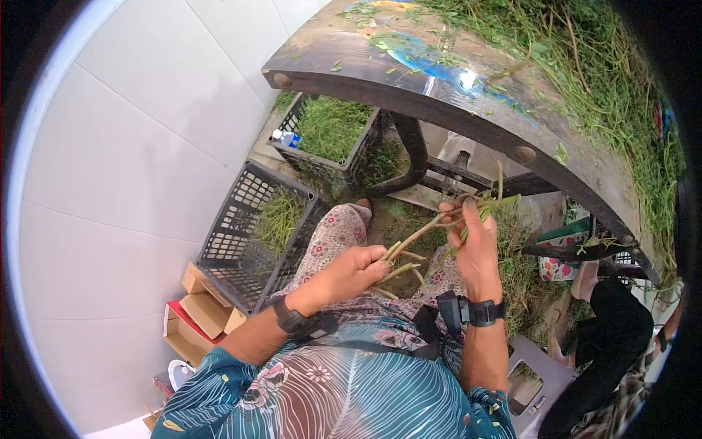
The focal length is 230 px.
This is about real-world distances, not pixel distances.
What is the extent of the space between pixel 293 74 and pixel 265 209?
0.829 m

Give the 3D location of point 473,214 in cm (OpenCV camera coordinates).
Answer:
(16.0, -1.5, 25.9)

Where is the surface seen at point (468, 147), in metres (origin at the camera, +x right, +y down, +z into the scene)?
(0.304, -0.203, 0.494)

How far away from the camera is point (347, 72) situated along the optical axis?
8.74 inches

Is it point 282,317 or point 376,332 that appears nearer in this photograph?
point 282,317

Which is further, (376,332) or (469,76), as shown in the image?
(376,332)

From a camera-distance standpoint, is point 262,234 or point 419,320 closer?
point 419,320

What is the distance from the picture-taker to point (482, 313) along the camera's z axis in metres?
0.248

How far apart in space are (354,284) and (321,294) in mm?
42

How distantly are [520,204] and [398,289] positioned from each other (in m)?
0.745

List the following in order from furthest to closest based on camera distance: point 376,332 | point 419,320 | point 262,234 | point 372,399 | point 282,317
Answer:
point 262,234 > point 419,320 > point 376,332 > point 282,317 > point 372,399

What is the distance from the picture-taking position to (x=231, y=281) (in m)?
0.825

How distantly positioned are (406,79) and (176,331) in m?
1.382

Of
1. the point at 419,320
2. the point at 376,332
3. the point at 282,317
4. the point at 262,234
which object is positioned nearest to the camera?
the point at 282,317

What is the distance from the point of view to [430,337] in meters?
0.328

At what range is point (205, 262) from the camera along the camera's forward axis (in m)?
0.786

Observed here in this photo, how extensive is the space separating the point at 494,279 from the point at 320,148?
687 mm

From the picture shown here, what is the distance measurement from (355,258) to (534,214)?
1.086 metres

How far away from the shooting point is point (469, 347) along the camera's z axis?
259 millimetres

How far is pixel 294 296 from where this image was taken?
0.274 m

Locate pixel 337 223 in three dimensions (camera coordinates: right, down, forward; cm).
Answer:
(-2.6, -0.7, 47.6)

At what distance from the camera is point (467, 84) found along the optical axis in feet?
0.656

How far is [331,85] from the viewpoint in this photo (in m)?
0.245
